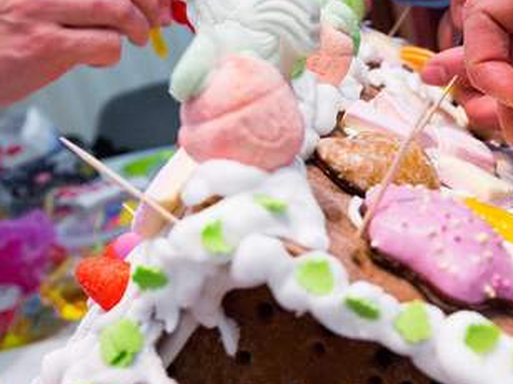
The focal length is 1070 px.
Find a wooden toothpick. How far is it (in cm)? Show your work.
Position in the image: (403, 153)
Opposite edges: (360, 236), (453, 78)
Size in the image = sqrt((453 - 360)^2 + (236 - 78)^2) = 183 px
True size ≈ 6.0 cm
Depth = focal length * true size / size in the image = 1070 * 6.0 / 183 = 35.1 cm
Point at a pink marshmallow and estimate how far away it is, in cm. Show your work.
Position in the image: (244, 117)
Opposite edges: (180, 113), (303, 120)
Size in the image = sqrt((303 - 180)^2 + (120 - 113)^2) = 123 px
True size ≈ 4.0 cm
Depth = focal length * true size / size in the image = 1070 * 4.0 / 123 = 34.8 cm
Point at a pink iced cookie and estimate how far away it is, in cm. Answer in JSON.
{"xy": [443, 245], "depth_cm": 34.9}
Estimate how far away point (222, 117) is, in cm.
34.9
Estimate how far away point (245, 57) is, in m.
0.36
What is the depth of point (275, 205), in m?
0.34
